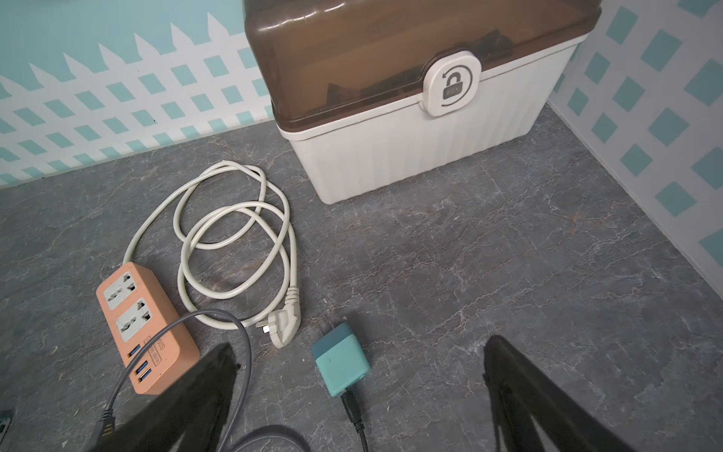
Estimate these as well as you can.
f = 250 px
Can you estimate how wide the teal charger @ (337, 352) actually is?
Around 4.3 cm across.
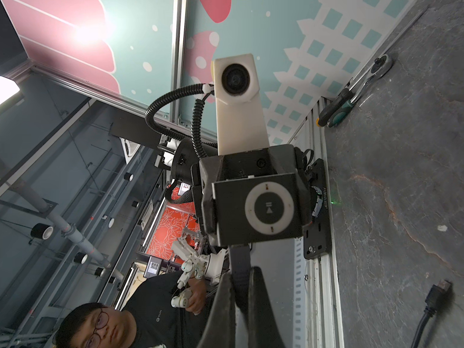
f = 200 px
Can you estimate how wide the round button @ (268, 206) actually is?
Around 1.3 cm across.
